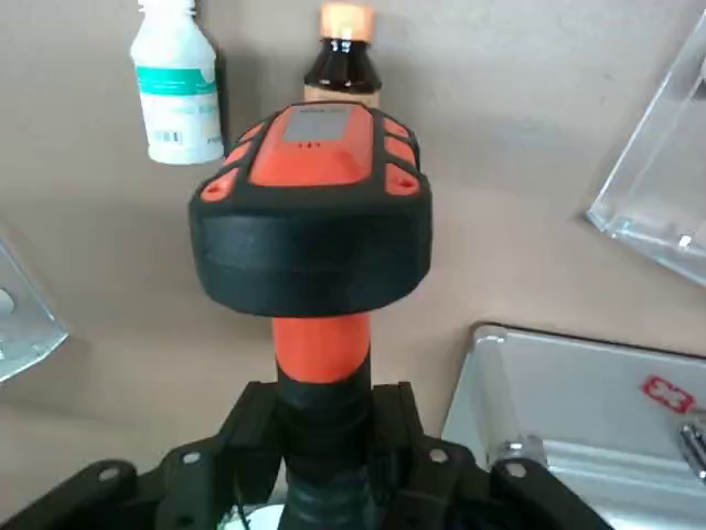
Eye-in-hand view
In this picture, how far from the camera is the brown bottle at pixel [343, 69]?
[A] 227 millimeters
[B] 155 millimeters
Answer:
A
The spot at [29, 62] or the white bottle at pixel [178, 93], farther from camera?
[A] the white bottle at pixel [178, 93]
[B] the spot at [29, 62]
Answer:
B
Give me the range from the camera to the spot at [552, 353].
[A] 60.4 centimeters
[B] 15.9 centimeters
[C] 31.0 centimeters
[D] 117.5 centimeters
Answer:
C
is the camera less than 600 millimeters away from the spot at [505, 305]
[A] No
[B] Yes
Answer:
B
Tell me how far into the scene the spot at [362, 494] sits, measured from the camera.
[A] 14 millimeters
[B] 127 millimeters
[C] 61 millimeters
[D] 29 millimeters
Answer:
B
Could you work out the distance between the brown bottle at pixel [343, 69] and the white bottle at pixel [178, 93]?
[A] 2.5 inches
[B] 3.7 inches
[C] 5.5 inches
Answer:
B
